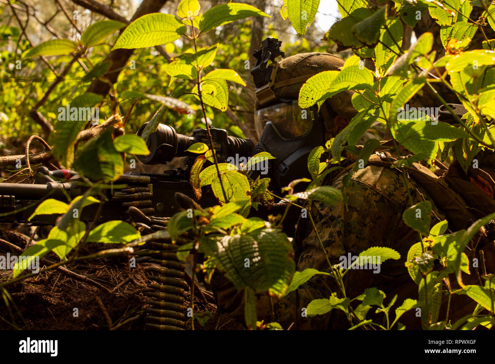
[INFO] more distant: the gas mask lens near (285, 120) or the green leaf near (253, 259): the gas mask lens
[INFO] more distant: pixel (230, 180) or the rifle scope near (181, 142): the rifle scope near (181, 142)
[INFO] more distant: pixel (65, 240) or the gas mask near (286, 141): the gas mask near (286, 141)
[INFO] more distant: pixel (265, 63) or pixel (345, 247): pixel (265, 63)
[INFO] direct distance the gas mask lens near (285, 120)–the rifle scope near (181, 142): 1 ft
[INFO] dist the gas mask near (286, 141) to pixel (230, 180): 2 ft
